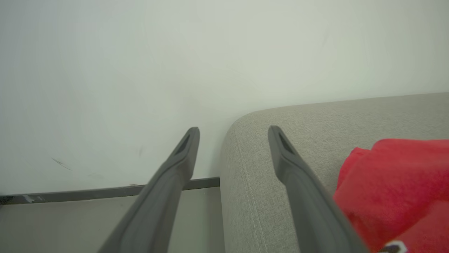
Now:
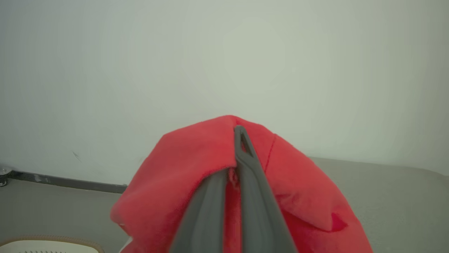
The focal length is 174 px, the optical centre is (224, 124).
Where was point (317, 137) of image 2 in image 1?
[377, 69]
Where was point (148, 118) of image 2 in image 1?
[131, 93]
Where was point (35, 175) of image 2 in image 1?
[25, 196]
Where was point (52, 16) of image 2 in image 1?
out of view
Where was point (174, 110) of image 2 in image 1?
[165, 72]
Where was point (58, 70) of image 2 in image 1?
out of view
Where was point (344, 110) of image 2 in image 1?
[415, 19]
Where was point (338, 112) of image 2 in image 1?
[407, 25]
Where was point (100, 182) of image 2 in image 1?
[102, 188]
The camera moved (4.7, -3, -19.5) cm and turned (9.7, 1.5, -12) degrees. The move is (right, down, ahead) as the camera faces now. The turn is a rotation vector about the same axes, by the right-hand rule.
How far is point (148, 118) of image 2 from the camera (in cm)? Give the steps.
Same point in image 1: (131, 93)
Lens distortion: small
With the camera's turn undone = (131, 93) rotated by (-9.7, -1.5, 12) degrees = (133, 104)
Parallax in x = 133 − 148 = -15 px
Pixels from centre = 133 − 224 = -91 px
Depth = (focal length × move right − pixels from centre × move ahead) ÷ parallax = (174 × 4.7 − (-91) × (-19.5)) ÷ (-15) = (817.8 − 1774.5) ÷ (-15) = -956.7 ÷ (-15) = 63.8 cm
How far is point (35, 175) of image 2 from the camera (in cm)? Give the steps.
Same point in image 1: (25, 196)
Lens distortion: too large to triangulate
Depth ≈ 72.1 cm
